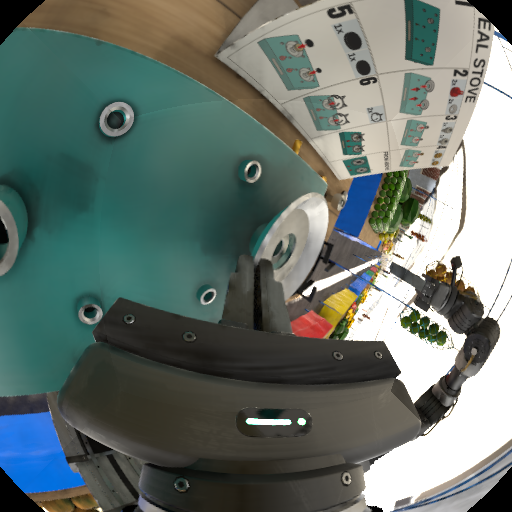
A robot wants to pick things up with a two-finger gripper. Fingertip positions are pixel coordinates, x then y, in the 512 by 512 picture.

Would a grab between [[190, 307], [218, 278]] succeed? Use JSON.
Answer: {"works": true}

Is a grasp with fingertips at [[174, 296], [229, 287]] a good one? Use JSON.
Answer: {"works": true}

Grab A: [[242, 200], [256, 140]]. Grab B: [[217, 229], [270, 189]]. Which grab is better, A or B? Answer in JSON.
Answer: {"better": "A", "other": "misses"}

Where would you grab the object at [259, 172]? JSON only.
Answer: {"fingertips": [[241, 193], [254, 147]]}

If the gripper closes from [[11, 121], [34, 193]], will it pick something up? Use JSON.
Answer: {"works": false, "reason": "misses"}

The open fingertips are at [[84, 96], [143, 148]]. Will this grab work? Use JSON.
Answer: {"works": true}

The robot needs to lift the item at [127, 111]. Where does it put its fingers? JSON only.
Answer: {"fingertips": [[92, 96], [138, 145]]}

